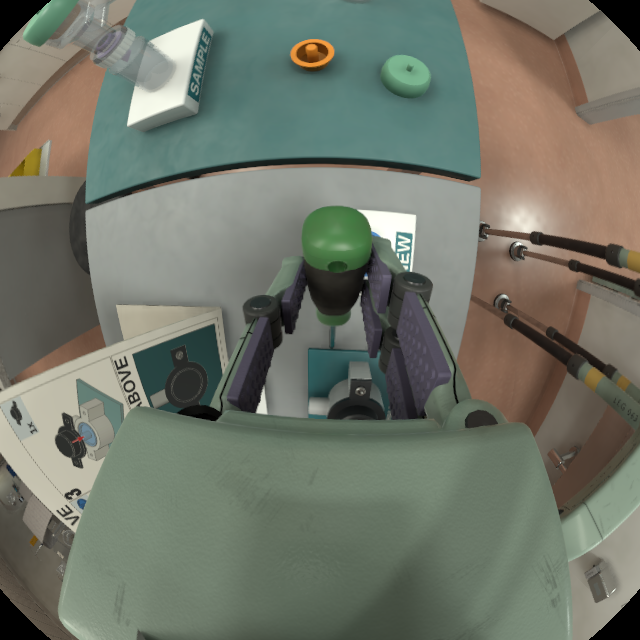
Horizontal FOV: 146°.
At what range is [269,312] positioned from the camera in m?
0.094

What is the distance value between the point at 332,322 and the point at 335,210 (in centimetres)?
9.2

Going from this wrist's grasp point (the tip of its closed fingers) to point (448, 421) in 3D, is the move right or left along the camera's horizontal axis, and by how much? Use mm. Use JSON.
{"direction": "right", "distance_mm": 17}

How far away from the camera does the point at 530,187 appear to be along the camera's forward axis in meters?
0.814

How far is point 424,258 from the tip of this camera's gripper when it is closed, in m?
0.165

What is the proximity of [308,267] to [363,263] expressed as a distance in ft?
0.083

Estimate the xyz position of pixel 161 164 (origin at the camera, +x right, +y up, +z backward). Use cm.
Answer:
(-19.4, 19.1, -22.4)

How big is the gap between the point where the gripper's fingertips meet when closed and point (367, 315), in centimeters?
2.3

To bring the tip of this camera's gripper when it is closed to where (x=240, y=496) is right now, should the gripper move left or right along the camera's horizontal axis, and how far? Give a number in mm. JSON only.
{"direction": "left", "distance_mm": 19}

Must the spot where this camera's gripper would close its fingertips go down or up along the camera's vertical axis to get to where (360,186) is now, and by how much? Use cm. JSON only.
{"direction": "up", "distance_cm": 11.7}

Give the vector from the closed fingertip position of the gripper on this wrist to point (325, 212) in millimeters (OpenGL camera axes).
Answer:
(-5, 29, 26)

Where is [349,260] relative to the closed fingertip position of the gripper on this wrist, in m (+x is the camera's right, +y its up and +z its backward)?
(0.005, 0.008, 0.026)

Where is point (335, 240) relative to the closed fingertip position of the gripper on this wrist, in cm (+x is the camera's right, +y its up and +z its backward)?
(-0.1, 1.4, 3.2)

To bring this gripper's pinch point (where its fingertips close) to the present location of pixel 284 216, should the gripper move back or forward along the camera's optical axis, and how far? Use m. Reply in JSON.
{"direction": "forward", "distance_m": 0.114}

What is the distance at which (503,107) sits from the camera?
680 mm

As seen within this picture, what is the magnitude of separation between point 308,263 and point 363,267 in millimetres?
25

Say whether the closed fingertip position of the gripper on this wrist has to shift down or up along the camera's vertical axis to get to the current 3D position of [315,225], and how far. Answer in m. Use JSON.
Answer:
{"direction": "up", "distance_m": 0.023}

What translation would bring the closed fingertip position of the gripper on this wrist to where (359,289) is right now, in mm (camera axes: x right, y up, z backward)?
(14, -1, -5)

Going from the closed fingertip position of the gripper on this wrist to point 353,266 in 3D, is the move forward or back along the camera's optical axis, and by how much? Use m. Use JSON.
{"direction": "back", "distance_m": 0.022}

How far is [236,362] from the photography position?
0.073m
